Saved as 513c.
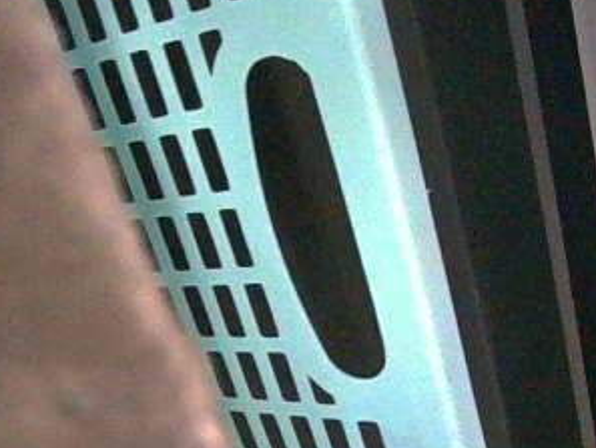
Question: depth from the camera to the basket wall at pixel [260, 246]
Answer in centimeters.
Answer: 31.6 centimetres

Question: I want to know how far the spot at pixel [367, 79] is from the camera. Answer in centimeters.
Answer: 25.1 centimetres

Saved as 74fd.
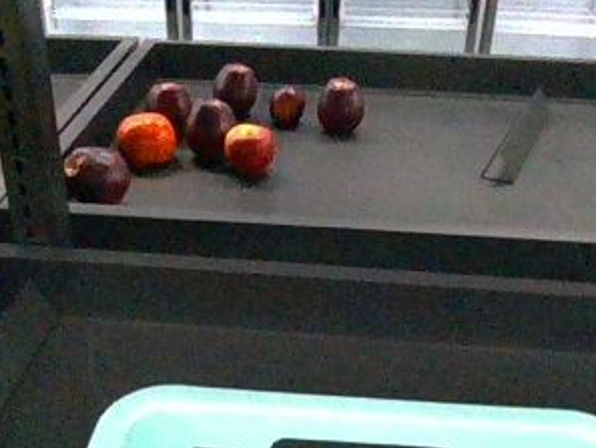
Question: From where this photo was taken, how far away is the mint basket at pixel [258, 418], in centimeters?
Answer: 41.7 centimetres

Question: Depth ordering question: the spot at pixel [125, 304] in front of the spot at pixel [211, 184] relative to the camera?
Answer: Yes

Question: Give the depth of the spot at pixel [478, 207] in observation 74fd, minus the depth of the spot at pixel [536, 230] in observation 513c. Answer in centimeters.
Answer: 51.0 centimetres

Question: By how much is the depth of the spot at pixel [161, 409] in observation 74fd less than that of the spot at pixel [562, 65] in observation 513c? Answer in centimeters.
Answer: 23.8 centimetres

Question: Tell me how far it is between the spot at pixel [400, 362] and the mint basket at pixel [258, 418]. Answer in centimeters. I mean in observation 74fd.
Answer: 38.1 centimetres

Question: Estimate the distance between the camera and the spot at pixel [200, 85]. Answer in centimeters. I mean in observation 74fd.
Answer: 155.8 centimetres

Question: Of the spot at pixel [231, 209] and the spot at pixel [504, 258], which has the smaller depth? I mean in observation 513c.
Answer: The spot at pixel [231, 209]

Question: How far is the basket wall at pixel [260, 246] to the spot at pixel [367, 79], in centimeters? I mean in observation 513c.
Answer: 9.1 centimetres

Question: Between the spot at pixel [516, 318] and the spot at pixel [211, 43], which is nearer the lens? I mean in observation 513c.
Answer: The spot at pixel [211, 43]

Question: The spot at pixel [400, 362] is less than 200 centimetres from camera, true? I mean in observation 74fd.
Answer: Yes

